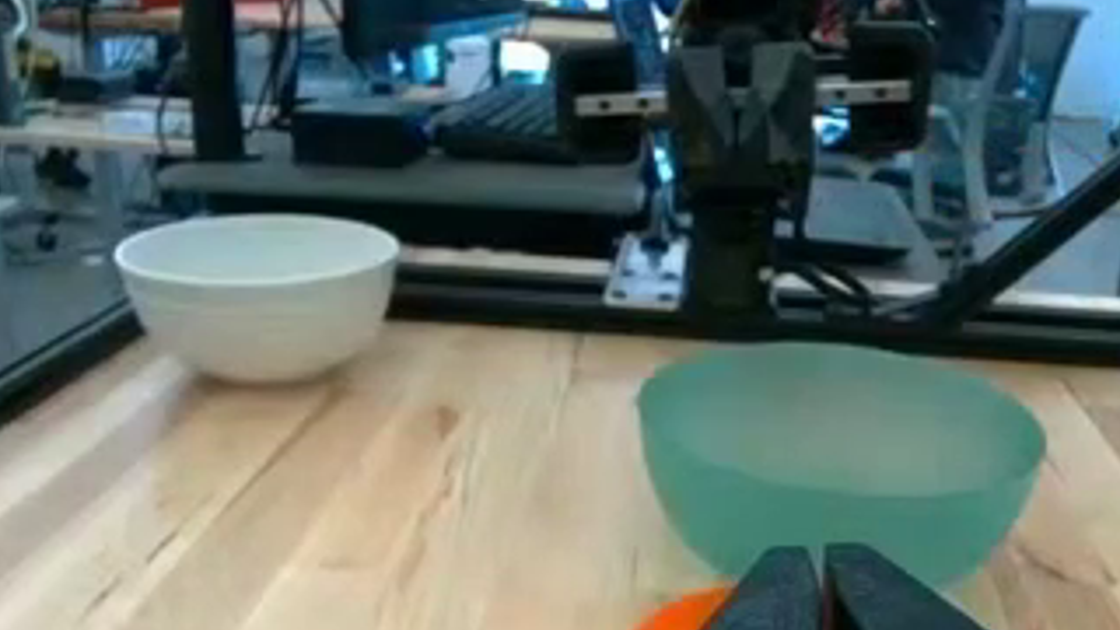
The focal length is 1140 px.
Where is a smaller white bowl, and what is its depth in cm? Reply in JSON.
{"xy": [257, 288], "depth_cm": 58.1}
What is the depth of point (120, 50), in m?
3.914
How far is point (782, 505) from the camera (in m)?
0.414
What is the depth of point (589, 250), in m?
1.078
